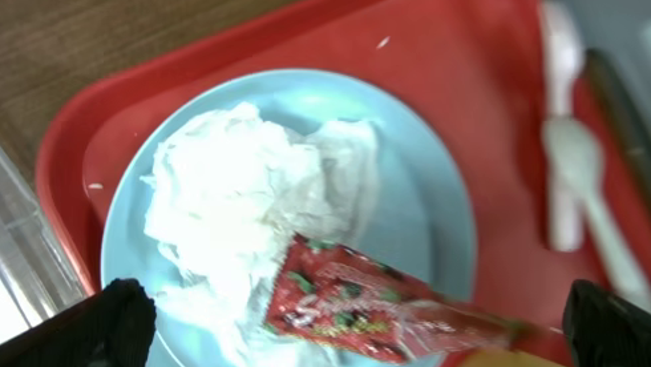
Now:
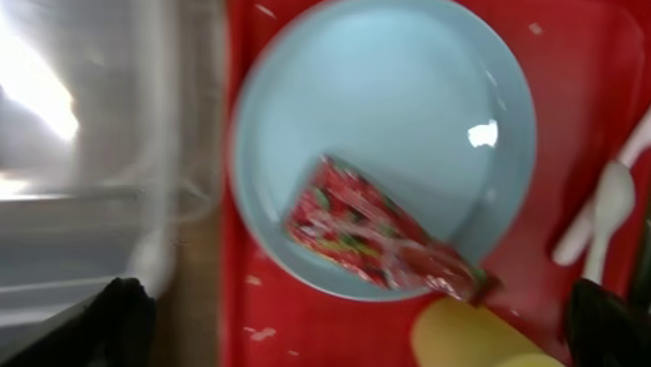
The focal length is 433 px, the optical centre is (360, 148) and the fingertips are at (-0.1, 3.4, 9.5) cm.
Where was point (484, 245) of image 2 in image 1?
[464, 267]
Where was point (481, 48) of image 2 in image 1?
[334, 92]
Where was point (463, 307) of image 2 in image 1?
[500, 360]
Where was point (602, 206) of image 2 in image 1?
[568, 168]
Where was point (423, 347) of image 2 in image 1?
out of view
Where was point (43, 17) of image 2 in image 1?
out of view
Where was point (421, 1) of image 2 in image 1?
[244, 86]
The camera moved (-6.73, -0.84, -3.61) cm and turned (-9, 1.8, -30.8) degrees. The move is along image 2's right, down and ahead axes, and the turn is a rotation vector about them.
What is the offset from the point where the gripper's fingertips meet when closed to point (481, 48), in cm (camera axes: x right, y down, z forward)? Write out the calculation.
Same point in image 1: (334, 92)
Lens distortion: small
Corrected for the turn = (334, 92) rotated by (9, -1.8, 30.8) degrees = (372, 15)
Disparity in x = 372 - 481 = -109 px
Pixels from centre = 372 - 360 = 12 px
Depth = (focal length * move right - pixels from centre * move ahead) / disparity = (433 * (-6.73) - 12 * (-3.61)) / (-109) = (-2914.09 - (-43.32)) / (-109) = -2870.77 / (-109) = 26.3 cm
Right of the camera = (x - centre x) * depth / focal length = (481 - 360) * 26.3 / 433 = 7.3 cm
Down from the camera = (y - centre y) * depth / focal length = (48 - 148) * 26.3 / 433 = -6.1 cm
From the fingertips = (right, down, depth) - fingertips = (7.3, -6.1, 26.3) - (-0.1, 3.4, 9.5) = (7.4, -9.5, 16.8) cm
Between the fingers? no
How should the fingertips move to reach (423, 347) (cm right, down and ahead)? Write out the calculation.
Same point in image 1: out of view, so can't triangulate
Depth by eye ~ 28.4 cm
Right of the camera = (x - centre x) * depth / focal length = (423 - 360) * 28.4 / 433 = 4.1 cm
Down from the camera = (y - centre y) * depth / focal length = (347 - 148) * 28.4 / 433 = 13.1 cm
From the fingertips = (right, down, depth) - fingertips = (4.1, 13.1, 28.4) - (-0.1, 3.4, 9.5) = (4.2, 9.7, 18.9) cm
Between the fingers? no
